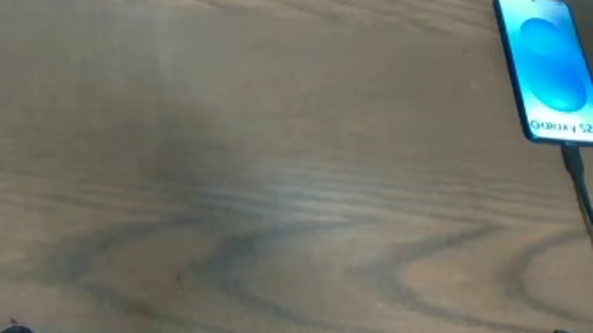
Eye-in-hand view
[INFO] the surface at (107, 36) camera depth: 42.7 cm
[INFO] the surface at (404, 303) camera depth: 37.9 cm
[INFO] depth to the surface at (554, 55): 50.4 cm
[INFO] depth of the surface at (420, 6): 50.9 cm
[INFO] nearer the camera, the surface at (243, 195) or the surface at (61, 310): the surface at (61, 310)
